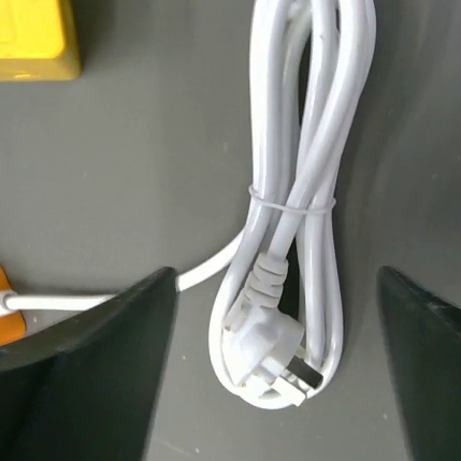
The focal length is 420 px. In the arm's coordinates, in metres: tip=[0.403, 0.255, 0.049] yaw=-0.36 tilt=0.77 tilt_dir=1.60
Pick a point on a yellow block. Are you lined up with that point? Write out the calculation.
Yellow block: pixel (10, 31)
Spot straight below the gripper: (292, 263)
Offset right in the image ≈ -0.090 m
Offset up in the image ≈ 0.082 m
Image right, in the arm's axes = (cos(yaw), sin(yaw)) = (cos(-0.36), sin(-0.36)) = (0.936, -0.352)
Image up, in the arm's axes = (-sin(yaw), cos(yaw)) = (0.352, 0.936)
Move = offset right × image right + offset up × image up = -0.090 × (0.936, -0.352) + 0.082 × (0.352, 0.936) = (-0.055, 0.108) m
Target = tip + move = (0.403, 0.255) + (-0.055, 0.108) = (0.348, 0.363) m
Length of the move = √((-0.055)² + 0.108²) = 0.121 m
Lined up (within 0.02 m)? 0.121 ≥ 0.02, so no
